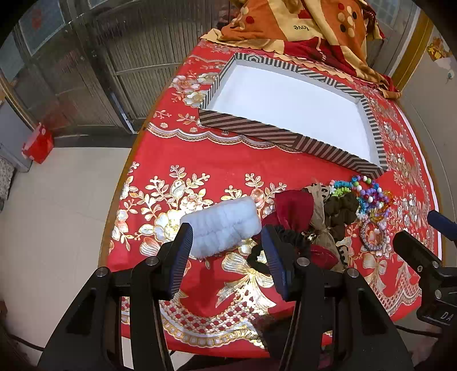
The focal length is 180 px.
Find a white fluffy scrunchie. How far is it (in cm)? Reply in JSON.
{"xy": [222, 225], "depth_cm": 17.0}
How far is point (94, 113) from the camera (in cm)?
100.3
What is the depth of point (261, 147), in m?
0.251
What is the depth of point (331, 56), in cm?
39.6
